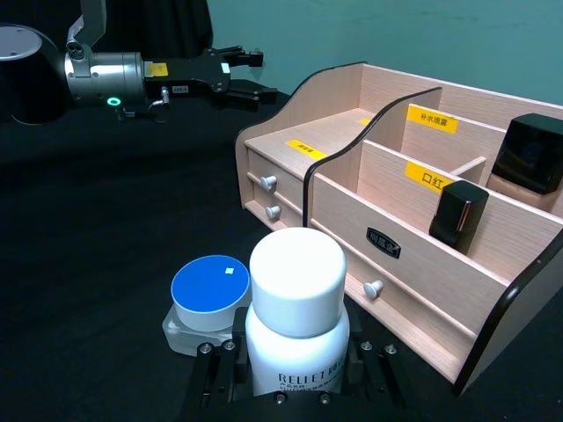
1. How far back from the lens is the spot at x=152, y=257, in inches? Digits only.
13.5
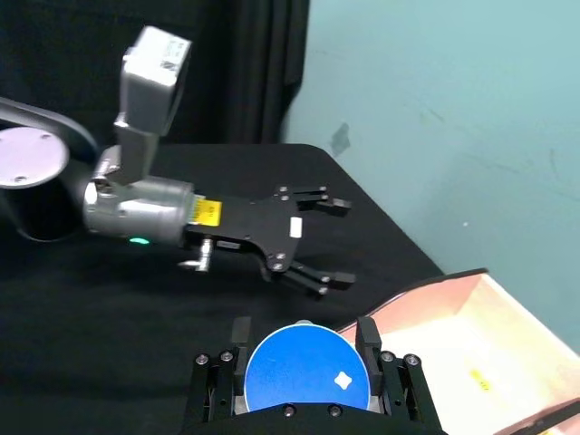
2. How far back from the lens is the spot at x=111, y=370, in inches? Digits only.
12.7
